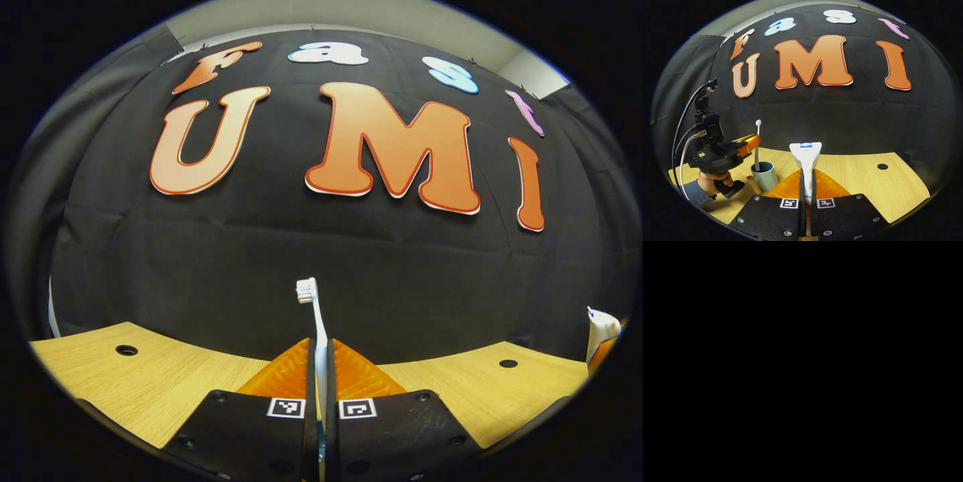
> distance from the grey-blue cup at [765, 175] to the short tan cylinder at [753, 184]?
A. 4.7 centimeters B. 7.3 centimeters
A
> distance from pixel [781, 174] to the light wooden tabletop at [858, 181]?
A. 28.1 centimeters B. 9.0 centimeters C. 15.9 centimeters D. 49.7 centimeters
A
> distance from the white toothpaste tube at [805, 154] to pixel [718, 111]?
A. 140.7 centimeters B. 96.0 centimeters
B
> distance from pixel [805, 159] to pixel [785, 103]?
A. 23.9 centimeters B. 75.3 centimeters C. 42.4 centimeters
C
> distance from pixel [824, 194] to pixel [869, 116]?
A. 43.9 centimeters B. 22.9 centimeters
A
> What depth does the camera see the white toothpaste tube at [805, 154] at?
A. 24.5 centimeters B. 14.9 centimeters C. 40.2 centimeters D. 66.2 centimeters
B
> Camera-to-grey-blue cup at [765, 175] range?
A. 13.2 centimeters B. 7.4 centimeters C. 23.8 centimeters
C
